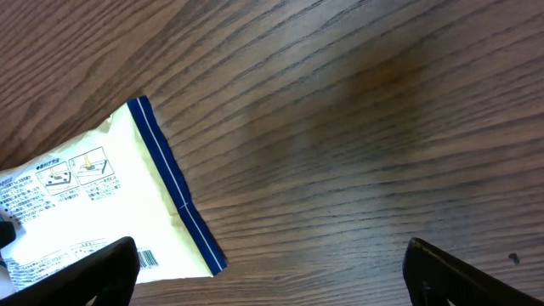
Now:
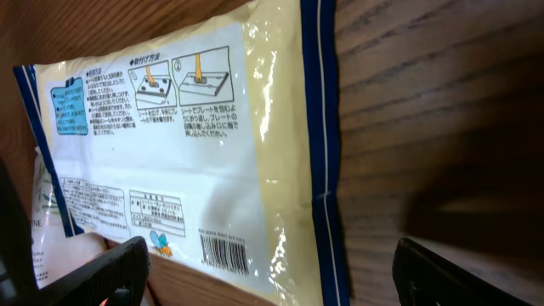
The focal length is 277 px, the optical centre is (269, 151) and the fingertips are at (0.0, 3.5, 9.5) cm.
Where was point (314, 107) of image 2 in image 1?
[160, 163]
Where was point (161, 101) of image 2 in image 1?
[66, 186]
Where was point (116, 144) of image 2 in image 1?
[43, 221]
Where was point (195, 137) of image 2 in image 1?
[97, 199]
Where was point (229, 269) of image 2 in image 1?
[147, 268]
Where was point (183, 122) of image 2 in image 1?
[87, 194]
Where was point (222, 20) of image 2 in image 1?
[94, 132]
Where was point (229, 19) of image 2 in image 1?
[98, 131]
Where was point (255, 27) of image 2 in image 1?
[114, 133]
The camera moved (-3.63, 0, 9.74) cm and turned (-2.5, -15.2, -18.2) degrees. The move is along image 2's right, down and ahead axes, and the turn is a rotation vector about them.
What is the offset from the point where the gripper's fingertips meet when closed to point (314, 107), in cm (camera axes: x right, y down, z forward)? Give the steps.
In image 1: (160, 163)
Lens distortion: small
With the camera's turn undone = (160, 163) rotated by (2.5, 15.2, 18.2) degrees = (241, 129)
Disparity in x = 241 - 314 = -73 px
Pixels from centre = 241 - 269 = -28 px
Depth = (focal length * move right - pixels from centre * move ahead) / disparity = (277 * (-3.63) - (-28) * 9.74) / (-73) = (-1005.51 - (-272.72)) / (-73) = -732.79 / (-73) = 10.0 cm
Right of the camera = (x - centre x) * depth / focal length = (314 - 269) * 10.0 / 277 = 1.6 cm
Down from the camera = (y - centre y) * depth / focal length = (107 - 151) * 10.0 / 277 = -1.6 cm
From the fingertips = (right, down, depth) - fingertips = (1.6, -1.6, 10.0) - (0.0, 3.5, 9.5) = (1.6, -5.1, 0.5) cm
If I closed now, would that point be between the fingertips? no
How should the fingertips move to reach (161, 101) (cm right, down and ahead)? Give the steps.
In image 1: (66, 186)
Lens distortion: small
With the camera's turn undone = (66, 186) rotated by (2.5, 15.2, 18.2) degrees = (163, 124)
Disparity in y = 124 - 101 = 23 px
Pixels from centre = 124 - 151 = -27 px
Depth = (focal length * move down - pixels from centre * move ahead) / disparity = (277 * 0 - (-27) * 9.74) / 23 = (0 - (-262.98)) / 23 = 262.98 / 23 = 11.4 cm
Right of the camera = (x - centre x) * depth / focal length = (161 - 269) * 11.4 / 277 = -4.4 cm
Down from the camera = (y - centre y) * depth / focal length = (101 - 151) * 11.4 / 277 = -2.1 cm
From the fingertips = (right, down, depth) - fingertips = (-4.4, -2.1, 11.4) - (0.0, 3.5, 9.5) = (-4.4, -5.6, 1.9) cm
If I closed now, would that point be between the fingertips? no
